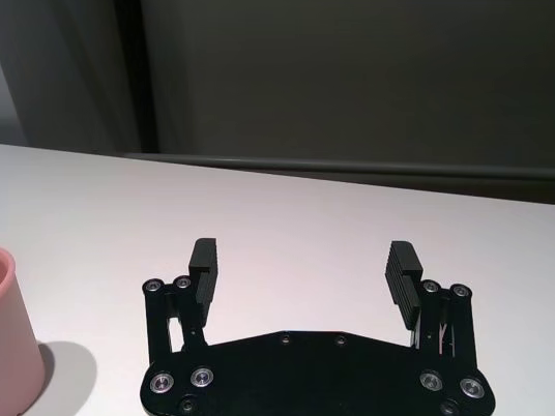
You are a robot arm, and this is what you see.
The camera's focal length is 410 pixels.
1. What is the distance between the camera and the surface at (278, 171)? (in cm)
80.7
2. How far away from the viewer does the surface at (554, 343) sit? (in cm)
26.8
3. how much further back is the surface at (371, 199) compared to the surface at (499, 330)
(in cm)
15.2
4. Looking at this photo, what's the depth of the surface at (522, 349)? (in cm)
26.4
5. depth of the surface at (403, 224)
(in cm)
38.9
